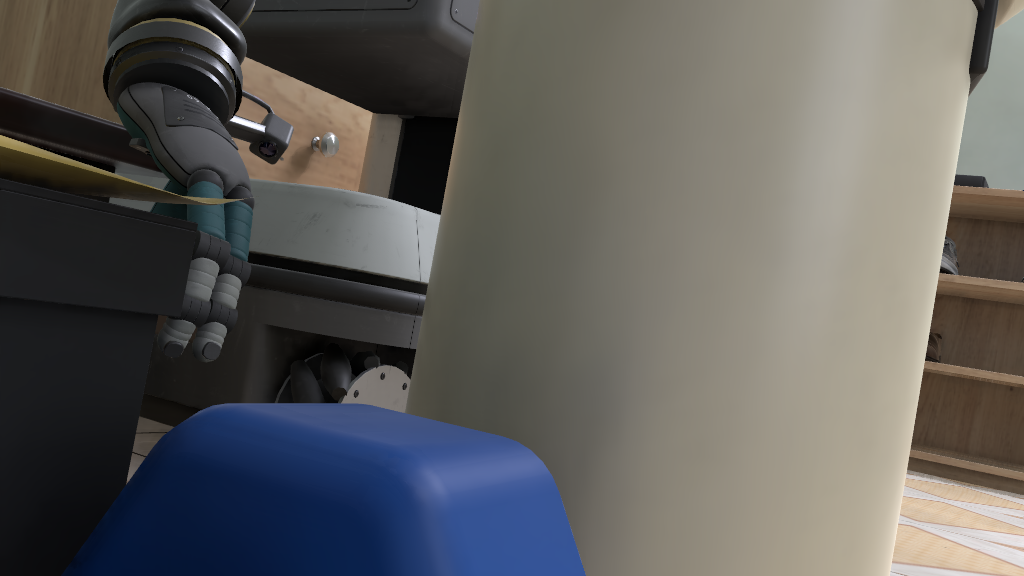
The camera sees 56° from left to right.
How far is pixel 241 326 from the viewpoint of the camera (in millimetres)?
735

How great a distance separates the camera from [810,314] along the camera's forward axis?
37.8 cm

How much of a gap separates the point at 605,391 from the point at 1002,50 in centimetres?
240.1

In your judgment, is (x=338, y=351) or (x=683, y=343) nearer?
(x=683, y=343)

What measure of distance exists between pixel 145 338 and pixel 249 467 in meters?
0.110

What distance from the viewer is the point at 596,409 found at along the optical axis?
1.237 feet

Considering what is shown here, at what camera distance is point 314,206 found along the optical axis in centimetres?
75.9

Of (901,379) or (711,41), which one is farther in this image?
(901,379)

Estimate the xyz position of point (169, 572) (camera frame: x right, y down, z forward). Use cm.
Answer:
(-8.6, 7.1, 24.4)

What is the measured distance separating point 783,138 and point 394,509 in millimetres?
229

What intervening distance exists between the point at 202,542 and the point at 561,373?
0.175 m

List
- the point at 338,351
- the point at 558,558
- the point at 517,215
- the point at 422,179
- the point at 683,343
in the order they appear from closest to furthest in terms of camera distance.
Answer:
the point at 558,558 → the point at 683,343 → the point at 517,215 → the point at 338,351 → the point at 422,179

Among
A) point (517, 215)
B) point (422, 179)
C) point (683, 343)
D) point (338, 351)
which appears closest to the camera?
point (683, 343)

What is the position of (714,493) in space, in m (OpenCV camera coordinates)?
(0.077, 0.078, 0.370)

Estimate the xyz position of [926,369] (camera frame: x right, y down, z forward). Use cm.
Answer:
(91.6, 18.0, 214.8)

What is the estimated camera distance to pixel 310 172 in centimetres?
133.6

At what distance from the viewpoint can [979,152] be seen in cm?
238.0

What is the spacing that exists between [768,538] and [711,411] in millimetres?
54

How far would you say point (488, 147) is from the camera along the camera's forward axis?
428 millimetres

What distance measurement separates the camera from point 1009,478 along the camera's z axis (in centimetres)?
199.0

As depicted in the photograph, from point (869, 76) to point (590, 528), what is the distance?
20.8 centimetres

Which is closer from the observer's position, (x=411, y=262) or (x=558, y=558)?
(x=558, y=558)

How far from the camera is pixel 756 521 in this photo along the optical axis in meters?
0.373
